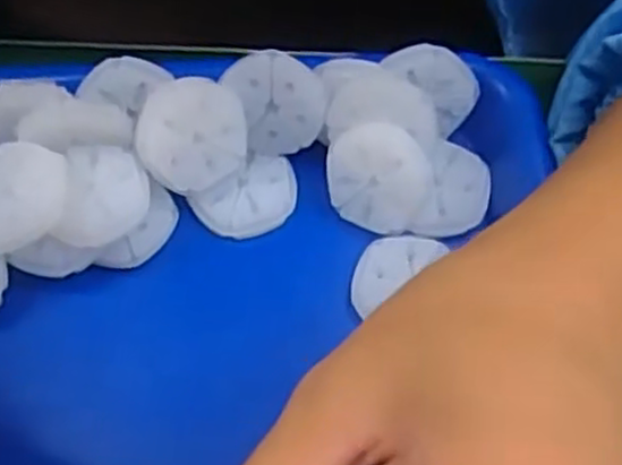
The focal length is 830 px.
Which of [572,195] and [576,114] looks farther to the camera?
[576,114]

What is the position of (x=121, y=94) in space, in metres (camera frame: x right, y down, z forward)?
(-0.067, -0.049, 0.296)

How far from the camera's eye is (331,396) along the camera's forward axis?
182 mm

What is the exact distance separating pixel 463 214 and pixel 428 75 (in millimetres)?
51

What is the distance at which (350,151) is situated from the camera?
0.287 metres

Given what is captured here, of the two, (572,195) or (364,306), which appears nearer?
(572,195)

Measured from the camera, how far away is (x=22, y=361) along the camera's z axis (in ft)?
0.978

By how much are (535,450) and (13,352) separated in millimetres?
209

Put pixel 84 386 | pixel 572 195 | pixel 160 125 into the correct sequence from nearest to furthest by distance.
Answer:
pixel 572 195 < pixel 160 125 < pixel 84 386

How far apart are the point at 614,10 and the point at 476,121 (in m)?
0.061

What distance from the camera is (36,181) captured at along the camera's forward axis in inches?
10.58

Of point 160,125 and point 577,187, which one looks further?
point 160,125

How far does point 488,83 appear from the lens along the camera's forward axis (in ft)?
0.979

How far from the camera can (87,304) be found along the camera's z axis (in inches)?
12.27

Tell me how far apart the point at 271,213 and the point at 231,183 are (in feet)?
0.060

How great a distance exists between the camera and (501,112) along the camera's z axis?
299mm

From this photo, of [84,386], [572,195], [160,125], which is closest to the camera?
[572,195]

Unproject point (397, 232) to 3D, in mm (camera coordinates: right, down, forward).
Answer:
(30, 0, 290)

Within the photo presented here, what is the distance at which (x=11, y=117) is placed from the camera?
0.920 feet

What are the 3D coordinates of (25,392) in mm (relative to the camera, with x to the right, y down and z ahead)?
(-102, 57, 297)

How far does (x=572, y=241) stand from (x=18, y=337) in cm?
19.8

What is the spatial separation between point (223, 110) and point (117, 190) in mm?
45

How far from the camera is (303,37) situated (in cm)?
35.6
